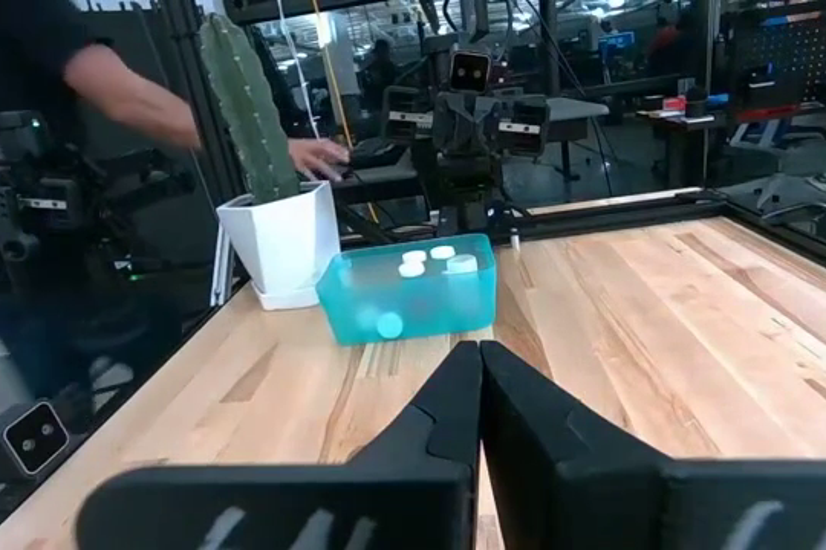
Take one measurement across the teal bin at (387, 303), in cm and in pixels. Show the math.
True size ≈ 17.3 cm
Opposite edges: (322, 302), (496, 278)
Size in the image = sqrt((496 - 322)^2 + (302 - 278)^2) = 176 px
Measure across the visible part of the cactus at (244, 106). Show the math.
True size ≈ 6.1 cm
Opposite edges: (222, 115), (271, 97)
Size in the image = sqrt((271 - 222)^2 + (115 - 97)^2) = 52 px
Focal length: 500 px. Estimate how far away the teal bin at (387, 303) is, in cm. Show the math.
Distance = focal length * true size / size in the image = 500 * 17.3 / 176 = 49.1 cm
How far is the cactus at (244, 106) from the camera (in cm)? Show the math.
Distance = focal length * true size / size in the image = 500 * 6.1 / 52 = 58.7 cm
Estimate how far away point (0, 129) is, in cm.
64.6
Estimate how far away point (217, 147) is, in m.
0.695
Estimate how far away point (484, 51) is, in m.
0.569
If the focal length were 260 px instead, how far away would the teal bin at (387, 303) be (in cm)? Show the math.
Distance = focal length * true size / size in the image = 260 * 17.3 / 176 = 25.6 cm
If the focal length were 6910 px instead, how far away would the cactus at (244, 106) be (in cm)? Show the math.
Distance = focal length * true size / size in the image = 6910 * 6.1 / 52 = 810.6 cm
